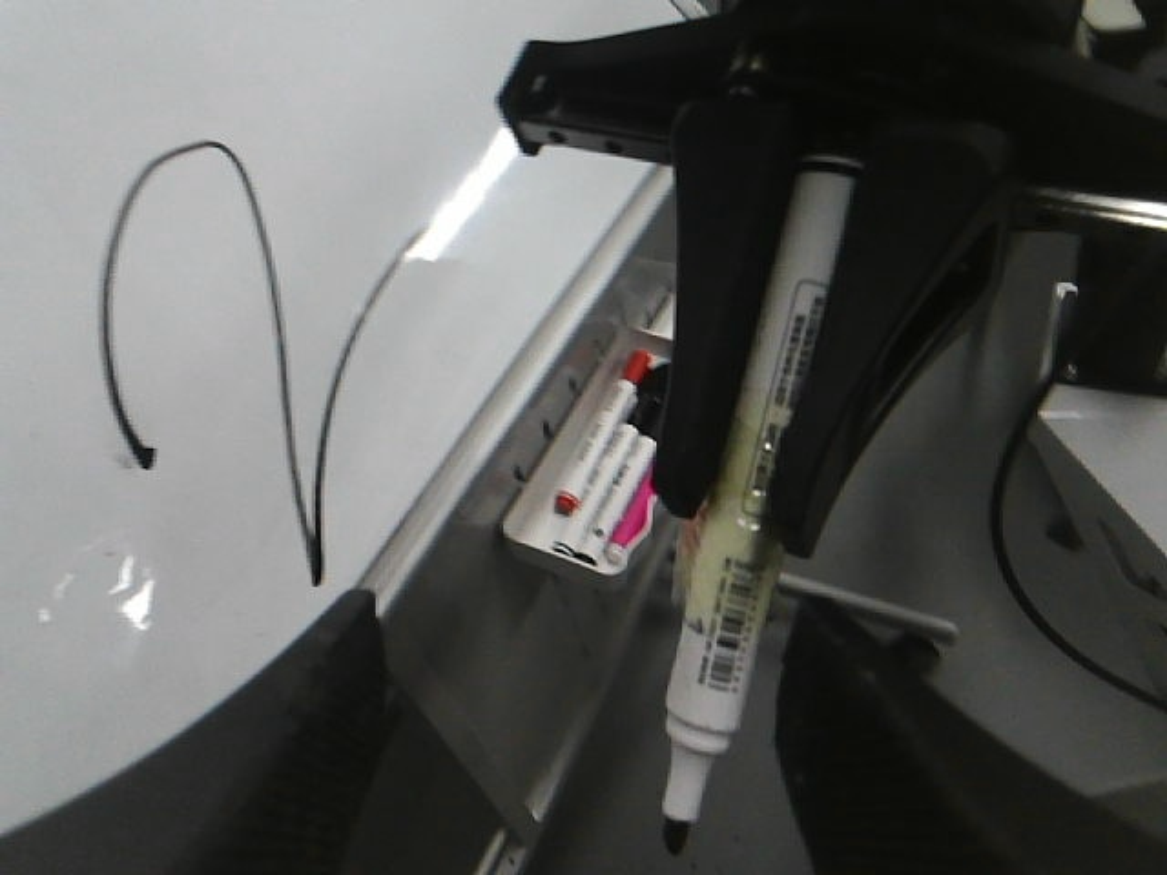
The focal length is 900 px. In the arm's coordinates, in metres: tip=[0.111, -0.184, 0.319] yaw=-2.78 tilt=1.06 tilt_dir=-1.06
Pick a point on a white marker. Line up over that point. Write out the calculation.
White marker: at (732, 551)
Where the gripper would land: (656, 800)
Offset right in the image ~ 0.019 m
Offset up in the image ~ 0.033 m
Image right, in the arm's axes = (cos(yaw), sin(yaw)) = (cos(-2.78), sin(-2.78)) = (-0.935, -0.354)
Image up, in the arm's axes = (-sin(yaw), cos(yaw)) = (0.354, -0.935)
Move = offset right * image right + offset up * image up = 0.019 * (-0.935, -0.354) + 0.033 * (0.354, -0.935) = (-0.006, -0.038) m
Target = tip + move = (0.111, -0.184) + (-0.006, -0.038) = (0.105, -0.222) m
Distance to move = sqrt((-0.006)**2 + (-0.038)**2) = 0.038 m
Lined up already (within 0.02 m)? 0.038 >= 0.02, so no
